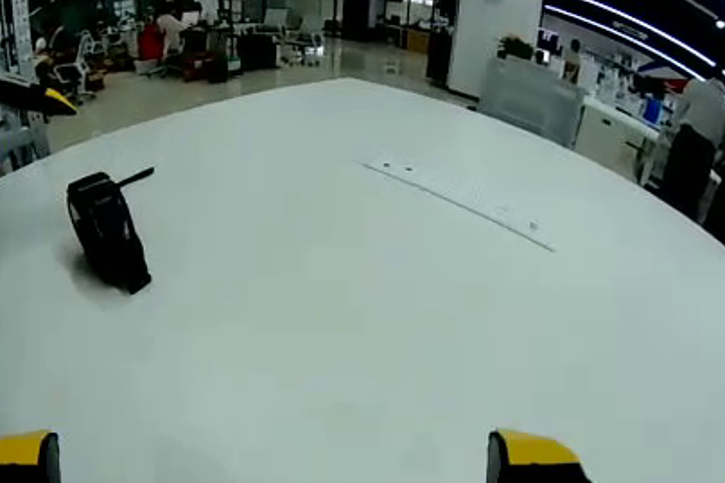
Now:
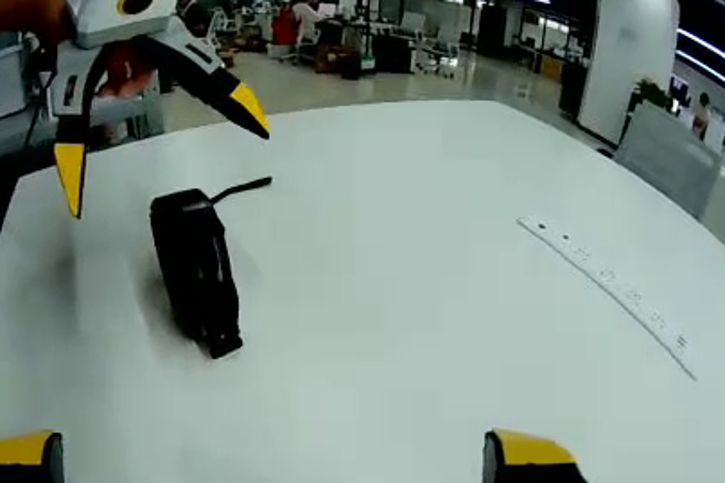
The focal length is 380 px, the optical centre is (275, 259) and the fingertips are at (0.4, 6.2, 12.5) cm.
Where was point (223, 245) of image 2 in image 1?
[128, 213]
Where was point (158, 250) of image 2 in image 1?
[76, 228]
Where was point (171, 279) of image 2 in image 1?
[91, 244]
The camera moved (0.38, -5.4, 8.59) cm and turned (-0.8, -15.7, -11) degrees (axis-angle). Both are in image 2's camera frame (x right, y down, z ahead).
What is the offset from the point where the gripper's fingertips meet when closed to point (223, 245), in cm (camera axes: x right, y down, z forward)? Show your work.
In image 1: (128, 213)
Lens distortion: too large to triangulate
Depth by eye ≈ 24.1 cm
Right of the camera = (x − centre x) × depth / focal length = (223 − 275) × 24.1 / 380 = -3.3 cm
Down from the camera = (y − centre y) × depth / focal length = (245 − 259) × 24.1 / 380 = -0.9 cm
From the fingertips = (right, down, depth) − fingertips = (-3.3, -0.9, 24.1) − (0.4, 6.2, 12.5) = (-3.7, -7.1, 11.6) cm
Would the fingertips close on that exact spot? no
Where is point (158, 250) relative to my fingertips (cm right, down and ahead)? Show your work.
In image 1: (76, 228)
Lens distortion: too large to triangulate
Depth by eye ≈ 26.5 cm
Right of the camera ≈ -8.4 cm
Down from the camera ≈ -0.6 cm
From the fingertips = (right, down, depth) − fingertips = (-8.4, -0.6, 26.5) − (0.4, 6.2, 12.5) = (-8.8, -6.8, 14.0) cm
Would the fingertips close on that exact spot? no
